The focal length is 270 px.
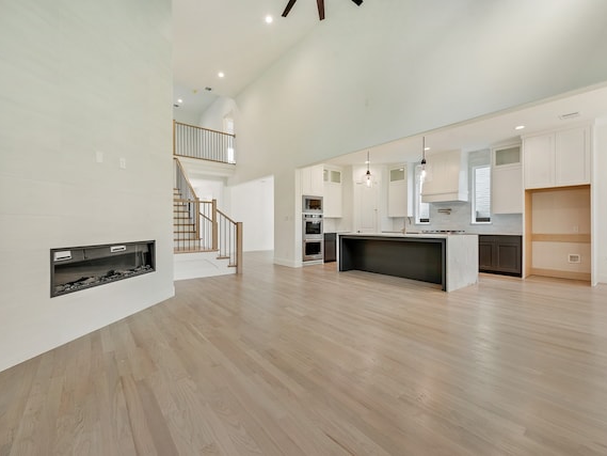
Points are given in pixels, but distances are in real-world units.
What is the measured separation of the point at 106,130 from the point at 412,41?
15.0 ft

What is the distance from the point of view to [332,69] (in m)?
5.84

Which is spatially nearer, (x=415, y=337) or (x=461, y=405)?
(x=461, y=405)

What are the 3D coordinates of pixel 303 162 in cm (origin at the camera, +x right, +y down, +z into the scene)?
(-1, -157, 653)

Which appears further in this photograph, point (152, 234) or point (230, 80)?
point (230, 80)

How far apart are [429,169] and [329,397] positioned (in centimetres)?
687

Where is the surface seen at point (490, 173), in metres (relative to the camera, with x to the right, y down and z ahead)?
(4.32, -1.27, 6.42)

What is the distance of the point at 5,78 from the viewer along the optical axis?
2.09 m

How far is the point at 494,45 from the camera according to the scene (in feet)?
11.6

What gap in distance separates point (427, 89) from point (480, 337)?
11.5 feet

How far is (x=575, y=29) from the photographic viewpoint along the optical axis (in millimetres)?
2979

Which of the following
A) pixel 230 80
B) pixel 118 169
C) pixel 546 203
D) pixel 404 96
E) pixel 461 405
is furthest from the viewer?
pixel 230 80

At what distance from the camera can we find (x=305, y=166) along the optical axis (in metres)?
6.54

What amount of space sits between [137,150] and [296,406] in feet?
11.3

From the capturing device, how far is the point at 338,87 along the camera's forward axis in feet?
18.6

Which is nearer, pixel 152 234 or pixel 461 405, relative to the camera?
pixel 461 405

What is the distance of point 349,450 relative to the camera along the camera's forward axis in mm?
1254

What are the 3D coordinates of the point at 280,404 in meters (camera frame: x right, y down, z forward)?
(-0.14, 1.03, 1.58)

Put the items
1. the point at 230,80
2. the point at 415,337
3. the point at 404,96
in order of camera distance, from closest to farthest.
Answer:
the point at 415,337
the point at 404,96
the point at 230,80

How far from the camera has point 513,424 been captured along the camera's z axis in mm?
1446

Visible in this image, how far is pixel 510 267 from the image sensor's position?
5.87 meters

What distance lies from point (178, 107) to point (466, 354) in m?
13.1

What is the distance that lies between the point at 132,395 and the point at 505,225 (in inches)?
294
